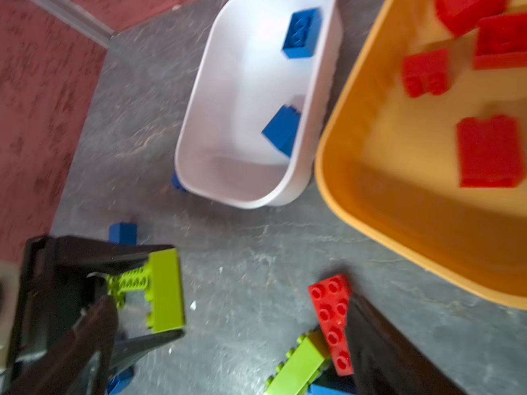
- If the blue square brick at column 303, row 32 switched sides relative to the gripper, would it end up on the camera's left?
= yes
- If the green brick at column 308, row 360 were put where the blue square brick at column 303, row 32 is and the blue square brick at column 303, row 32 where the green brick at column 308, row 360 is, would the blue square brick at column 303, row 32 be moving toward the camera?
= yes
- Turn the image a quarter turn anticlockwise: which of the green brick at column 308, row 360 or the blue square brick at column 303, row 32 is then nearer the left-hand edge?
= the blue square brick
